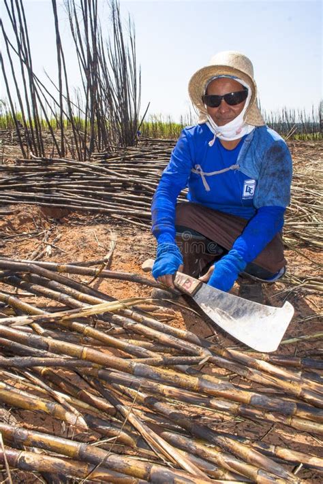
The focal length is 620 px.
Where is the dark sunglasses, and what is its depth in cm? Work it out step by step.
Location: (226, 97)
Edge pixels: (203, 101), (247, 95)
Size in pixels = √((247 - 203)² + (101 - 95)²) = 44 px
Real size ≈ 14.7 cm
Depth = focal length · real size / size in pixels = 620 · 14.7 / 44 = 207.1 cm
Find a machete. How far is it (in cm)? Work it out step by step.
Location: (237, 312)
Edge pixels: (142, 266), (282, 335)
Size in pixels = √((282 - 142)² + (335 - 266)²) = 156 px
Real size ≈ 45.6 cm
Depth = focal length · real size / size in pixels = 620 · 45.6 / 156 = 181.2 cm
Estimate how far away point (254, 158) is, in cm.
208.3
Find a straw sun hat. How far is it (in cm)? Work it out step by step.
Location: (226, 69)
Edge pixels: (200, 69), (263, 118)
Size in pixels = √((263 - 200)² + (118 - 69)²) = 80 px
Real size ≈ 26.7 cm
Depth = focal length · real size / size in pixels = 620 · 26.7 / 80 = 206.9 cm
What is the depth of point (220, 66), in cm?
203.9
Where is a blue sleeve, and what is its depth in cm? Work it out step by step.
Location: (170, 190)
Edge pixels: (158, 242), (184, 129)
Size in pixels = √((184 - 158)² + (242 - 129)²) = 116 px
Real size ≈ 40.5 cm
Depth = focal length · real size / size in pixels = 620 · 40.5 / 116 = 216.5 cm
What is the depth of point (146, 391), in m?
1.59
